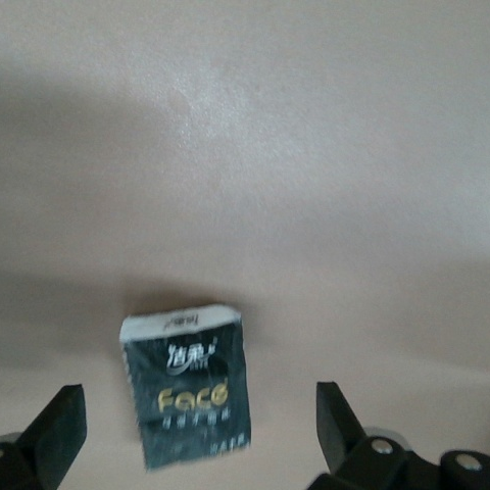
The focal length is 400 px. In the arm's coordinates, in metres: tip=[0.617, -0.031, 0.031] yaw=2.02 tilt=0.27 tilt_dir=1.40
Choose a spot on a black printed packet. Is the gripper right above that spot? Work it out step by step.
Black printed packet: at (185, 357)
Going straight down, the gripper lands at: (197, 378)
Offset right in the image ≈ -0.005 m
Offset up in the image ≈ 0.011 m
Image right, in the arm's axes = (cos(yaw), sin(yaw)) = (cos(2.02), sin(2.02)) = (-0.434, 0.901)
Image up, in the arm's axes = (-sin(yaw), cos(yaw)) = (-0.901, -0.434)
Move = offset right · image right + offset up · image up = -0.005 · (-0.434, 0.901) + 0.011 · (-0.901, -0.434) = (-0.008, -0.009) m
Goal = tip + move = (0.617, -0.031) + (-0.008, -0.009) = (0.609, -0.040) m
Distance to move = √((-0.008)² + (-0.009)²) = 0.012 m
Lined up (within 0.02 m)? 0.012 < 0.02, so yes
